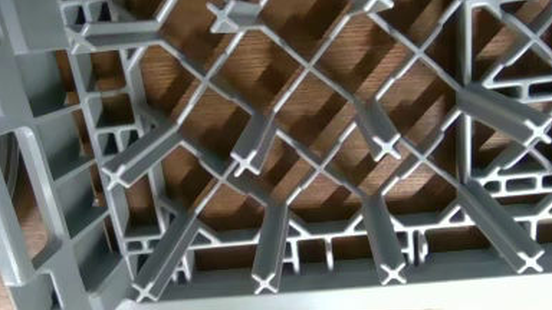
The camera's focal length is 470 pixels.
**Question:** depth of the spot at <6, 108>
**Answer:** It's about 20.3 cm away.

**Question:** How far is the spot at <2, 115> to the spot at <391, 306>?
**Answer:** My estimate is 22.4 cm.

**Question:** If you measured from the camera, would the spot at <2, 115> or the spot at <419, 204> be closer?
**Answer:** the spot at <2, 115>

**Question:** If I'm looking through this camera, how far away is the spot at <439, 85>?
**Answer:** The camera is 25.8 cm from the spot at <439, 85>.

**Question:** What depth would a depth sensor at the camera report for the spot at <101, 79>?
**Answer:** Estimated at 27.0 cm.

